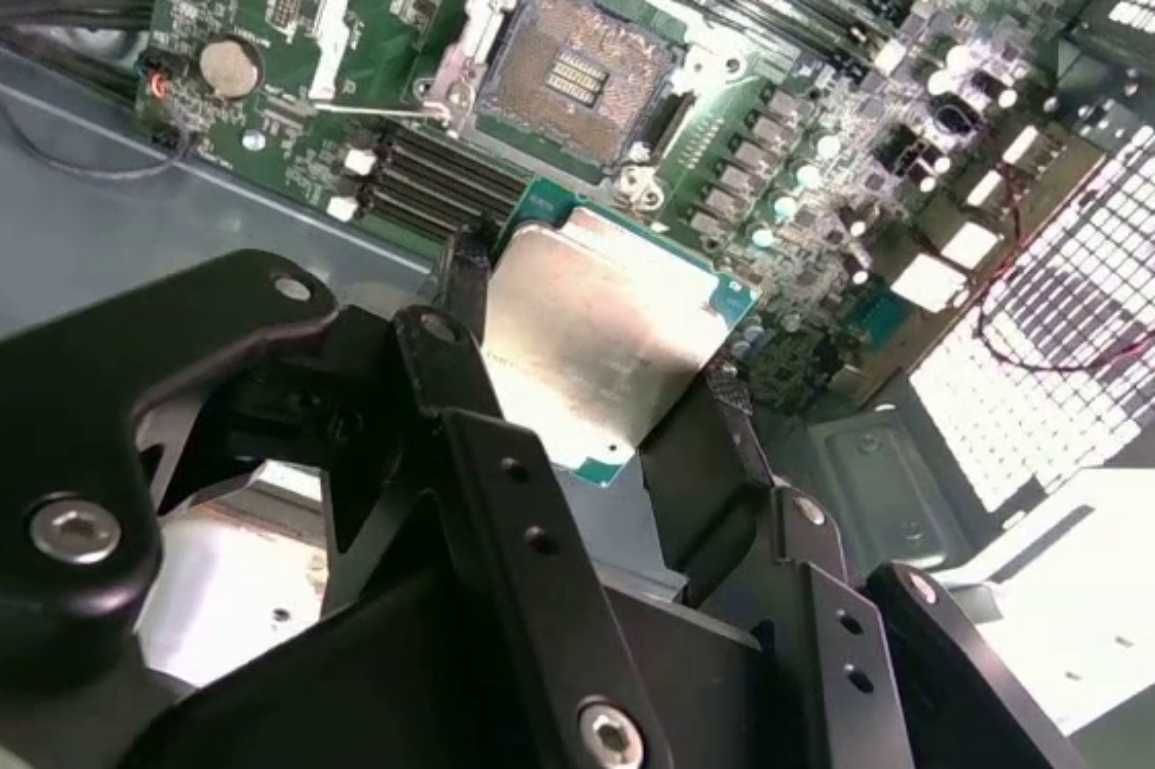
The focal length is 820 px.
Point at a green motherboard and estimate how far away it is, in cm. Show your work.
Location: (759, 75)
Endpoints: (198, 153), (1061, 153)
Size in pixels = 1061 − 198 = 863 px
Actual size ≈ 31.6 cm
Depth = focal length × actual size ÷ size in pixels = 820 × 31.6 ÷ 863 = 30.0 cm
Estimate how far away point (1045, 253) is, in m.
0.283
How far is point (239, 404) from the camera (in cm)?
10.3
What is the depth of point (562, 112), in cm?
29.5
